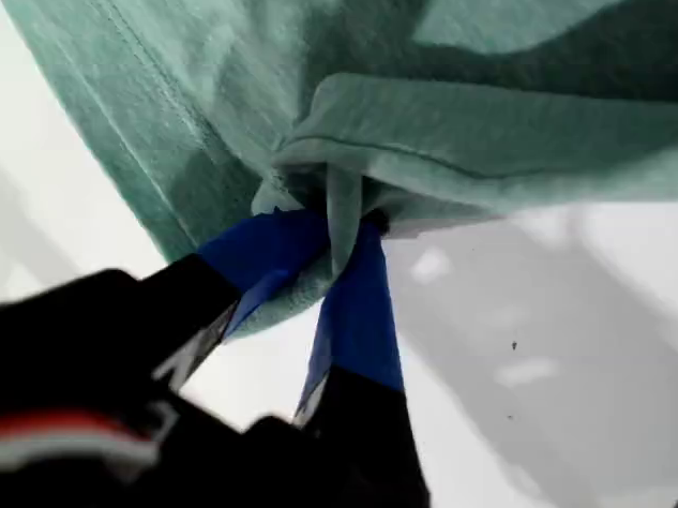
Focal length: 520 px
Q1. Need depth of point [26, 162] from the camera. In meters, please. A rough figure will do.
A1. 0.20 meters.

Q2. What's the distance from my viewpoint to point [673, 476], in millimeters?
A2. 154 millimeters.

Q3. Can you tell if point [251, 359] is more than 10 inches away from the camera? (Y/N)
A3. N.

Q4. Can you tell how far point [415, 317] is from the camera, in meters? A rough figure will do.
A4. 0.16 meters.

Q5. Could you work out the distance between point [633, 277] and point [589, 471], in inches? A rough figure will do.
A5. 3 inches.

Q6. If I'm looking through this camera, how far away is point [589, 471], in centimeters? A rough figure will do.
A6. 17 centimeters.

